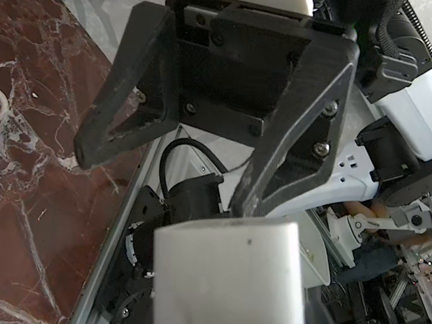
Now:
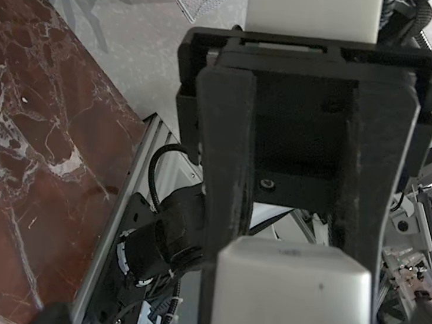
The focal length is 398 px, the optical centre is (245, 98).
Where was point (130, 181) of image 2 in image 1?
[140, 174]
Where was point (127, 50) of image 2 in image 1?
hidden
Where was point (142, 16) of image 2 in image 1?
hidden
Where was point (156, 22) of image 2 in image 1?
hidden
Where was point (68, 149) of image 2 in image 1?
hidden
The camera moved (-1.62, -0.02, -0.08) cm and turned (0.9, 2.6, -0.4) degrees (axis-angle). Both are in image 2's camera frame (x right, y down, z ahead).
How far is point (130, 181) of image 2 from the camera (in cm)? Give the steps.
Match in image 1: (140, 174)
Lens distortion: small, but non-square pixels can throw off triangulation
Depth by eye ≈ 62.0 cm
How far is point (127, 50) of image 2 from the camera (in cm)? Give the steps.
Match in image 1: hidden, so can't triangulate
Depth by eye ≈ 74.9 cm
